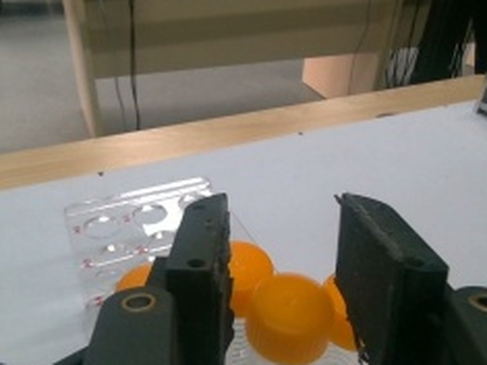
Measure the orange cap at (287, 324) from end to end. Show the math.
Actual span ≈ 2.1 cm
Edges: (281, 364), (297, 274)
Apparent span = √((297 - 281)² + (364 - 274)²) = 91 px
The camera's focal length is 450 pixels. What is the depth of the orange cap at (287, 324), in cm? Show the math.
Depth = focal length · actual span / apparent span = 450 · 2.1 / 91 = 10.4 cm
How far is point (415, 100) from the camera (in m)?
0.577
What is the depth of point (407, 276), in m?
0.074
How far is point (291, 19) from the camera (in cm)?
155.7
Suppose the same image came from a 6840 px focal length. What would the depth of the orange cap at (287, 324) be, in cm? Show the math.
Depth = focal length · actual span / apparent span = 6840 · 2.1 / 91 = 157.8 cm
